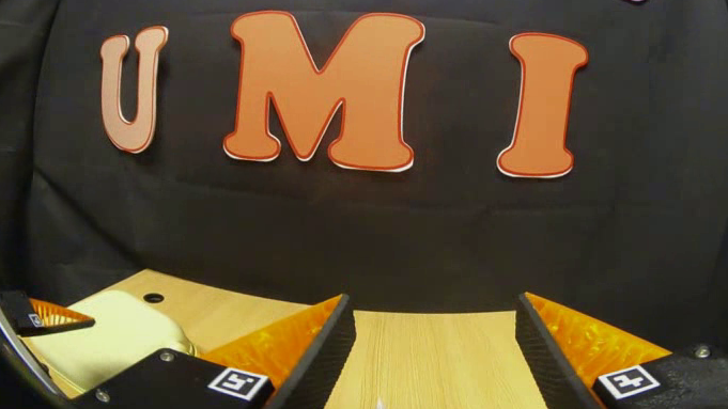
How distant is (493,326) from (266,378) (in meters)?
0.694

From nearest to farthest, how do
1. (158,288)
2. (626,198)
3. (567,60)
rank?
(567,60) → (626,198) → (158,288)

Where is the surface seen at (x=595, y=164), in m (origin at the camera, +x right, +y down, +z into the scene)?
(0.456, -0.074, 0.563)

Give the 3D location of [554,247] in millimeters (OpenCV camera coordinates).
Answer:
(390, 116, 637)

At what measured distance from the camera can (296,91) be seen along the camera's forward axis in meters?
0.565

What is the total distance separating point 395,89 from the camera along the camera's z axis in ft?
1.797

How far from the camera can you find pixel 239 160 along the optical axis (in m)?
0.629

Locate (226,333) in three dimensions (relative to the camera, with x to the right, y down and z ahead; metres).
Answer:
(-0.292, 0.308, 0.622)

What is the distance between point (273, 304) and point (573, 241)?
68.2 cm

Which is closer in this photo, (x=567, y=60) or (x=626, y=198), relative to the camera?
(x=567, y=60)

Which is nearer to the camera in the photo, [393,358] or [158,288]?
[393,358]

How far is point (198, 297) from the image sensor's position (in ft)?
2.424

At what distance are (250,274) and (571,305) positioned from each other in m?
0.751

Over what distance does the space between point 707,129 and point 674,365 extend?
784mm

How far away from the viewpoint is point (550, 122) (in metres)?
0.544

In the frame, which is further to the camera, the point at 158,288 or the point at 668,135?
the point at 158,288

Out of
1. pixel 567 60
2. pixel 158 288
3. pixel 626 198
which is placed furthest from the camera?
pixel 158 288

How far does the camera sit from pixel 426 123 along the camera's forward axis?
56.7 centimetres

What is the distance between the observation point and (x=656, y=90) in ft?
1.609

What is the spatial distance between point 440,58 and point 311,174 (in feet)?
1.083

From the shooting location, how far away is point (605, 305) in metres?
0.670

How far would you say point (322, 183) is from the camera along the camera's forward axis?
24.67 inches

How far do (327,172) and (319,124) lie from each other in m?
0.099
